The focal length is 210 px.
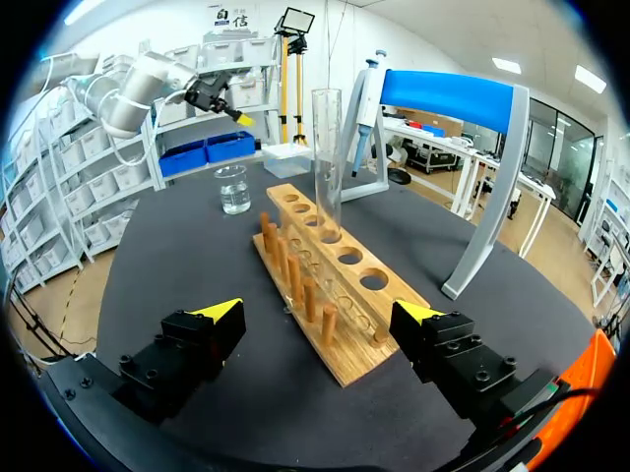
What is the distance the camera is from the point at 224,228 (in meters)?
0.349

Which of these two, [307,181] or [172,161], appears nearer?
[307,181]

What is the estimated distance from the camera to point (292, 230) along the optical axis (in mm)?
307

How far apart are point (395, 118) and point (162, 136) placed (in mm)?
2477

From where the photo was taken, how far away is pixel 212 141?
1788 millimetres

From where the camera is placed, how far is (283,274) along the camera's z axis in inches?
9.17

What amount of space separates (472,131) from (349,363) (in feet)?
19.887

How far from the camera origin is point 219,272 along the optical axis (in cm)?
26.0

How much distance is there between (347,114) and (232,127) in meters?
2.059

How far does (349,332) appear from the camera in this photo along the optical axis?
0.179 metres

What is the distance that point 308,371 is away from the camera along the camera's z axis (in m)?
0.159

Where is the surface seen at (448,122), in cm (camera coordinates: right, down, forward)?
(196.5, -163.0, 240.2)

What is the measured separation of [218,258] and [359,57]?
3.098m

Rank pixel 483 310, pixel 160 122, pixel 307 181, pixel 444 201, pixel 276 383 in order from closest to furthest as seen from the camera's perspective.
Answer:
pixel 276 383 < pixel 483 310 < pixel 307 181 < pixel 160 122 < pixel 444 201

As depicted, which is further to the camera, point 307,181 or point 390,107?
point 390,107

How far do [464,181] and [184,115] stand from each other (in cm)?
234.2

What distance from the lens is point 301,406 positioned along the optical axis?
0.129m

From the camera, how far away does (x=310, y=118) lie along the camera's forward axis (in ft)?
7.472

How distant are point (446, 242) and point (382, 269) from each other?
23.3cm

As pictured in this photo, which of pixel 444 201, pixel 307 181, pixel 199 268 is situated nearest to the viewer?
pixel 199 268

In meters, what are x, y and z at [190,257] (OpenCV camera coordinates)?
(-0.205, 0.044, 0.283)

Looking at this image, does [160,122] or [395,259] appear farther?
[160,122]

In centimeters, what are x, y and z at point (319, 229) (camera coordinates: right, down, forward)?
(0.0, 0.0, 18.4)
